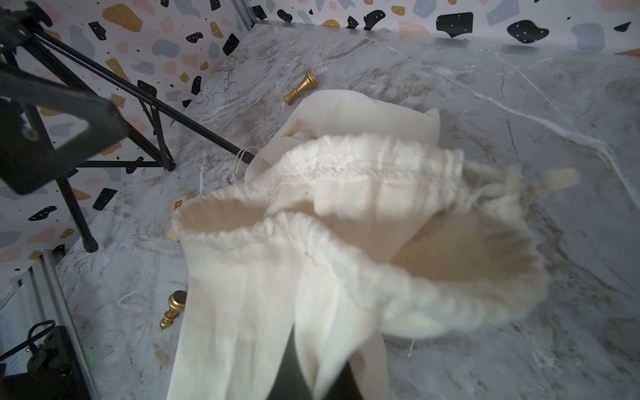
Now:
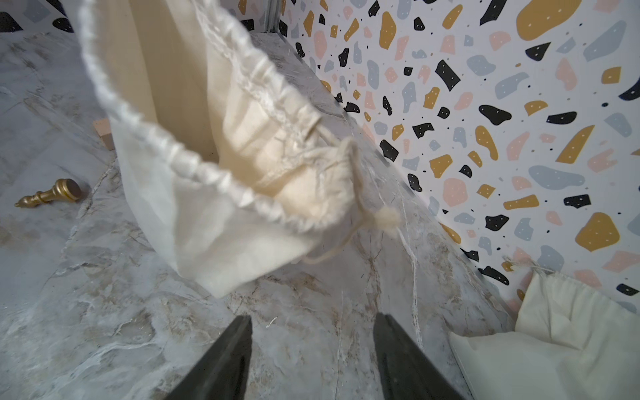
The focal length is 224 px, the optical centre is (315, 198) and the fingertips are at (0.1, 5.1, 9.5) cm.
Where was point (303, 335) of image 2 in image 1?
[464, 350]
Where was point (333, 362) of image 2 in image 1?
[535, 374]
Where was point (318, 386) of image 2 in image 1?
out of view
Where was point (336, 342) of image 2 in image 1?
[523, 341]
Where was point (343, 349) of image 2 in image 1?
[541, 349]
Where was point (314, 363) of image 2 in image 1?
[503, 385]
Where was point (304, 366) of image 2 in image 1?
[489, 393]
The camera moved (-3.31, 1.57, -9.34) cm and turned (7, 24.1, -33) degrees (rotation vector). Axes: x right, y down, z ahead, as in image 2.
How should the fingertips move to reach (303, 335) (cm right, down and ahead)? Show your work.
Match in image 1: (464, 350)
Lens distortion: small
Corrected for the turn = (464, 350) rotated by (-7, -24.1, 33) degrees = (257, 409)
Disparity in y = 409 − 335 = 74 px
Pixels from centre = 409 − 198 = 211 px
Depth = (focal length × move down − pixels from centre × move ahead) / disparity = (224 × 1.57 − 211 × (-9.34)) / 74 = (351.68 − (-1970.74)) / 74 = 2322.42 / 74 = 31.4 cm
Right of the camera ≈ -1.7 cm
Down from the camera ≈ 17.9 cm
Offset = (right, down, depth) − fingertips = (-1.7, 17.9, 31.4) − (0.1, 5.1, 9.5) = (-1.8, 12.8, 21.9) cm
Between the fingers? no
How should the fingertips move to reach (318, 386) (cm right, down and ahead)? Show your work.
Match in image 1: out of view, so can't triangulate
Depth by eye ≈ 28.6 cm
Right of the camera ≈ 0.5 cm
Down from the camera ≈ 22.3 cm
Offset = (right, down, depth) − fingertips = (0.5, 22.3, 28.6) − (0.1, 5.1, 9.5) = (0.4, 17.2, 19.1) cm
Between the fingers? no
